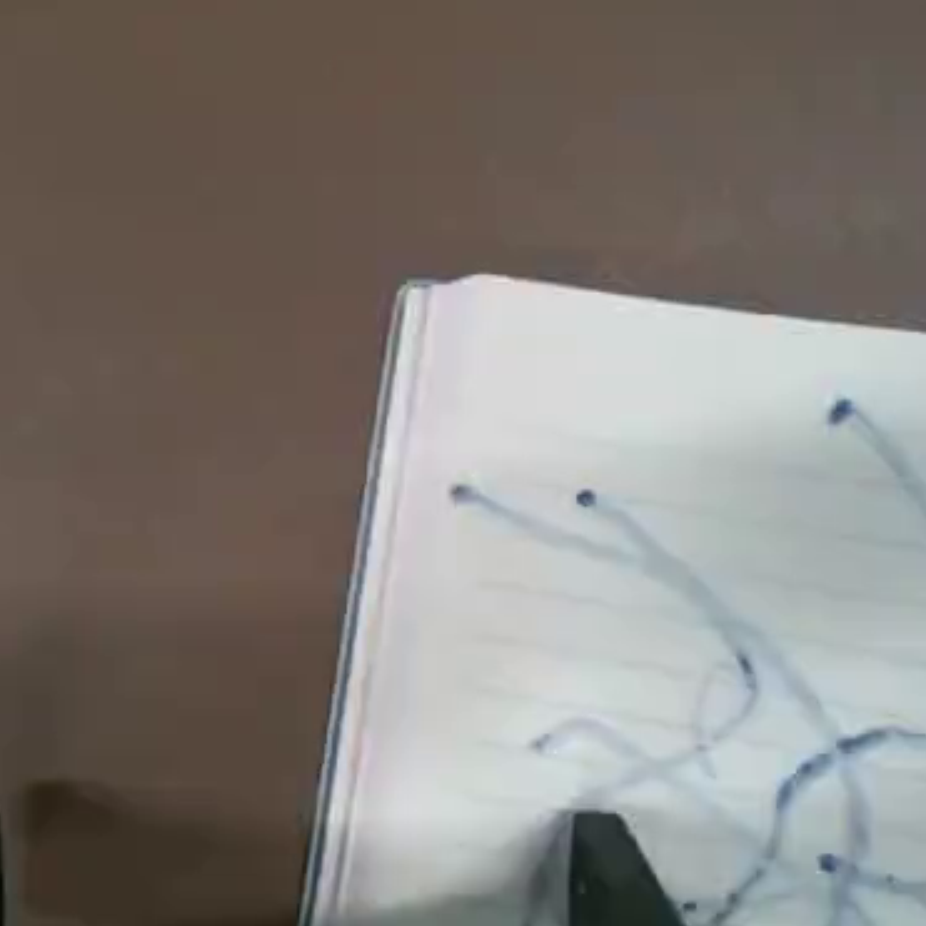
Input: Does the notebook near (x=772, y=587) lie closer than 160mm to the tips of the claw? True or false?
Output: true
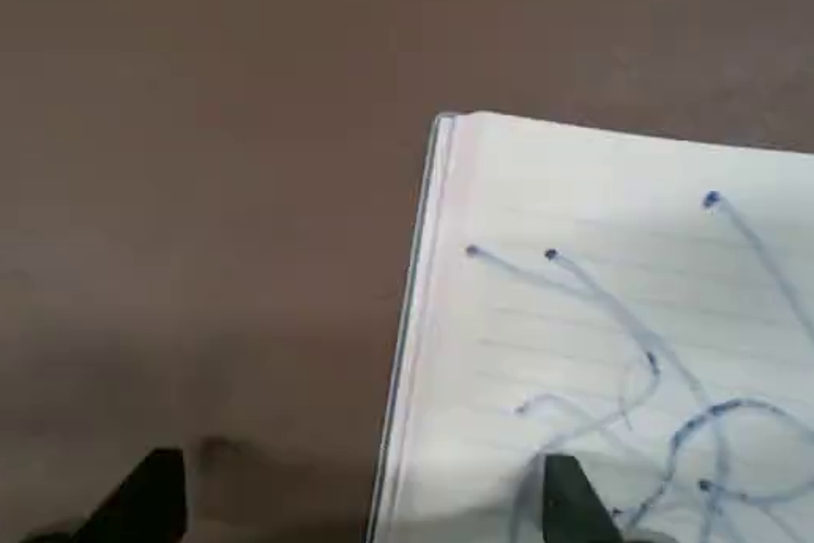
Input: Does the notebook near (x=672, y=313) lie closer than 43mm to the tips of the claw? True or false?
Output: false
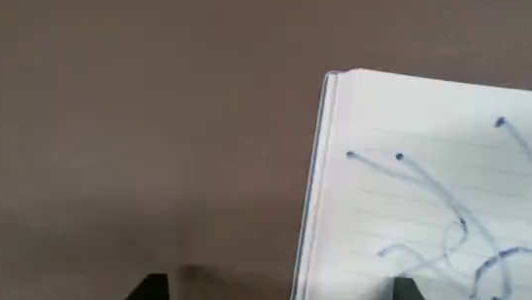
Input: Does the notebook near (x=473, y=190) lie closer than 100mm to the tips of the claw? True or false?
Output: true
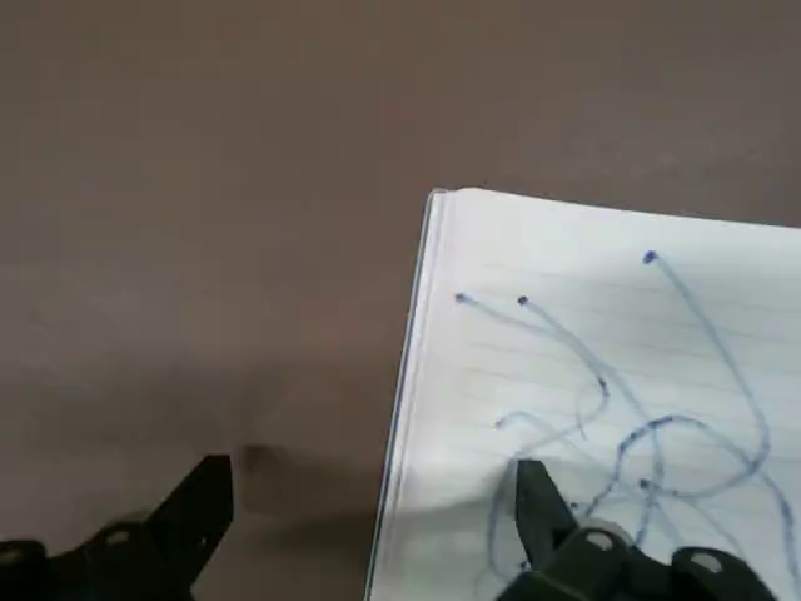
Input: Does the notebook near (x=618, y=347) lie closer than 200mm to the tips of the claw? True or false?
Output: true
